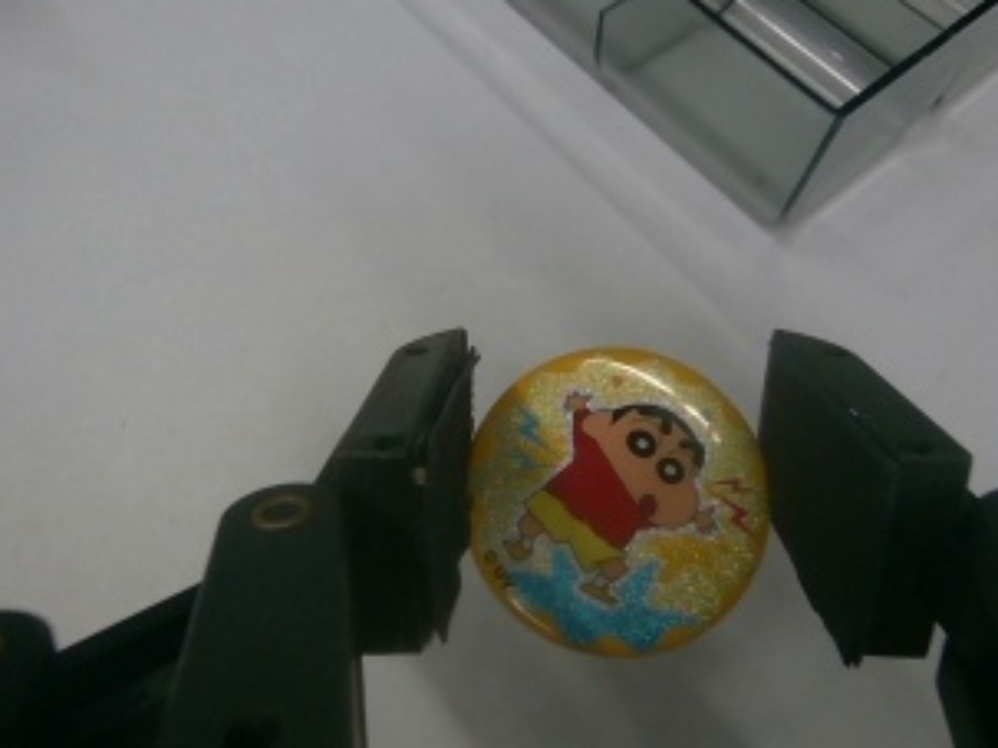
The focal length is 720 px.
how wide would u say the round yellow badge is
Use a full sentence. Measured across, the round yellow badge comes to 0.035 meters.
What distance is the round yellow badge from the camera at? Use a full sentence. The distance between the lens and the round yellow badge is 0.086 meters.
